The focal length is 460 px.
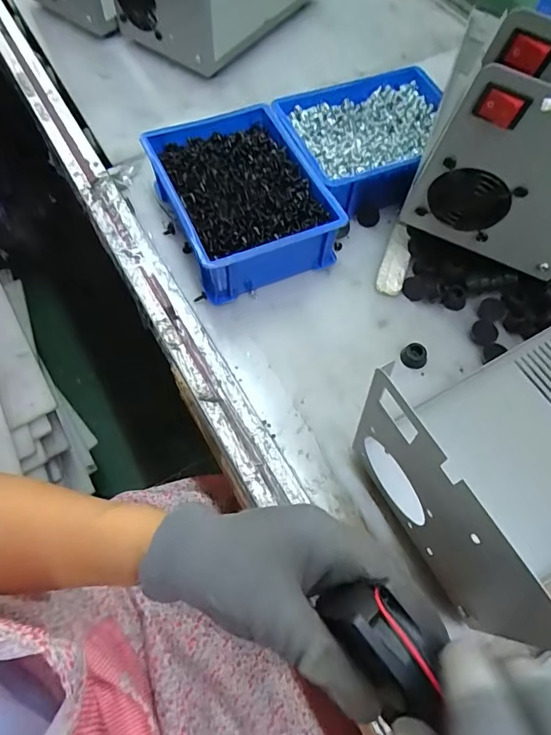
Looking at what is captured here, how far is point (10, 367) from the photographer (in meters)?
0.891

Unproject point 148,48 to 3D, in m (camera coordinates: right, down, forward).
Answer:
(-0.169, -0.428, 0.630)

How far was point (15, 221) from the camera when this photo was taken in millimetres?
1116

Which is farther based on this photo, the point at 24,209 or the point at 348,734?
the point at 24,209

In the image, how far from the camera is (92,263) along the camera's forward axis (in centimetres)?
121.3

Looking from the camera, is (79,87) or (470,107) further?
(79,87)

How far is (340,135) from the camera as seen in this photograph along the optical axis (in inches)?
20.86

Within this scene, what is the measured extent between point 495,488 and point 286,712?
0.996ft

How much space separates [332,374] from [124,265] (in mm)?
244

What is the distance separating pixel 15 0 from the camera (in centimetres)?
64.0

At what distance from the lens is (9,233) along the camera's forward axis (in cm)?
112.7

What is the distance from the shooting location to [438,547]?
1.058ft

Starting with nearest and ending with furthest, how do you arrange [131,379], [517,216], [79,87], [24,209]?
[517,216] < [79,87] < [24,209] < [131,379]

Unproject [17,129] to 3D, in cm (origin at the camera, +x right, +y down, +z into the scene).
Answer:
(-48.1, -44.5, 88.4)

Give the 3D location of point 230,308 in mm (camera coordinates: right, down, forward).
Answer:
(-45, -59, 466)

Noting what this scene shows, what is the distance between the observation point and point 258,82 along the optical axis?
27.25 inches

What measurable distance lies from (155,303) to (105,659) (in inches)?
12.08

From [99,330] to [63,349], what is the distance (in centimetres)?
12.7

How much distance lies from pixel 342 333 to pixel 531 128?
218 mm

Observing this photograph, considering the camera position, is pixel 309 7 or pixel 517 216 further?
pixel 309 7

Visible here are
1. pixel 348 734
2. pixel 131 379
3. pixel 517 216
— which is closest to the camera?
pixel 517 216

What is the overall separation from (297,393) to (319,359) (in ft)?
0.137

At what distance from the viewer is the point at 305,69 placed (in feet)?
2.397
